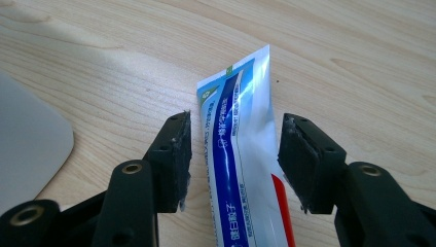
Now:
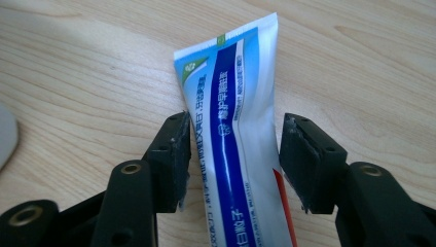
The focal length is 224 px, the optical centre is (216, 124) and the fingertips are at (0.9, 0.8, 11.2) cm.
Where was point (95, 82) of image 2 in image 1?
[133, 101]
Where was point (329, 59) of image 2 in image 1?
[326, 85]
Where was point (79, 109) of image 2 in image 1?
[121, 123]
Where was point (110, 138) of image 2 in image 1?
[145, 147]
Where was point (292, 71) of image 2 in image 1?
[295, 95]
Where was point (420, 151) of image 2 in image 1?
[405, 165]
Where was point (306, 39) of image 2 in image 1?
[307, 69]
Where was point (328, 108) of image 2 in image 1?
[325, 127]
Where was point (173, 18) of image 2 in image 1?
[196, 50]
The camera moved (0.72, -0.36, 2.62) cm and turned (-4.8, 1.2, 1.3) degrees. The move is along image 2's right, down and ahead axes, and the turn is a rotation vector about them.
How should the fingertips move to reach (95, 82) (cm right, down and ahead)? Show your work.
Match in image 1: (133, 101)
Lens distortion: small
With the camera's turn undone = (133, 101) rotated by (4.8, -1.2, -1.3) degrees = (126, 84)
Parallax in x = 126 - 95 = 31 px
Pixels from centre = 126 - 216 = -90 px
Depth = (focal length · move right - pixels from centre · move ahead) / parallax = (224 · 0.72 - (-90) · 2.62) / 31 = (161.28 - (-235.8)) / 31 = 397.08 / 31 = 12.8 cm
Right of the camera = (x - centre x) · depth / focal length = (95 - 216) · 12.8 / 224 = -6.9 cm
Down from the camera = (y - centre y) · depth / focal length = (82 - 124) · 12.8 / 224 = -2.4 cm
From the fingertips = (right, down, depth) - fingertips = (-6.9, -2.4, 12.8) - (0.9, 0.8, 11.2) = (-7.8, -3.2, 1.6) cm
If I closed now, would that point be between the fingertips? no
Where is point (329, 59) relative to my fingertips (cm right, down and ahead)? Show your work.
Match in image 1: (326, 85)
Lens distortion: small
With the camera's turn undone = (326, 85) rotated by (4.8, -1.2, -1.3) degrees = (321, 63)
Parallax in x = 321 - 329 = -8 px, too small to triangulate
Depth ≈ 14.3 cm
Right of the camera = (x - centre x) · depth / focal length = (329 - 216) · 14.3 / 224 = 7.2 cm
Down from the camera = (y - centre y) · depth / focal length = (59 - 124) · 14.3 / 224 = -4.1 cm
From the fingertips = (right, down, depth) - fingertips = (7.2, -4.1, 14.3) - (0.9, 0.8, 11.2) = (6.3, -4.9, 3.1) cm
If I closed now, would that point be between the fingertips? no
